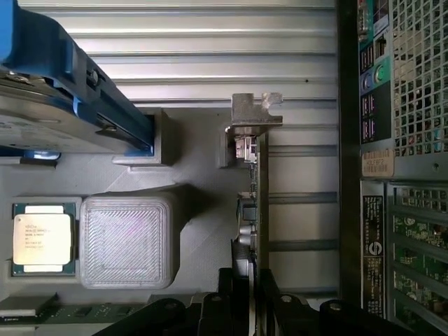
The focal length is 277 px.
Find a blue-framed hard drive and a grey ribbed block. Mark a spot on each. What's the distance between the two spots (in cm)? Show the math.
Blue-framed hard drive: at (63, 91), depth ≈ 8.6 cm
Grey ribbed block: at (126, 242), depth ≈ 8.0 cm
Gap across the image ≈ 5.1 cm
Depth gap = 8.6 - 8.0 = 0.6 cm
Straight-line distance = √(gap across the image² + depth gap²) = √(5.1² + 0.6²) = 5.1 cm
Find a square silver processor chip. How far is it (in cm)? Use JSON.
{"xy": [42, 237], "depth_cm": 20.2}
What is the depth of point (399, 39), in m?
0.167
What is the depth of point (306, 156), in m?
0.232
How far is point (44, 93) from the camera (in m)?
0.086
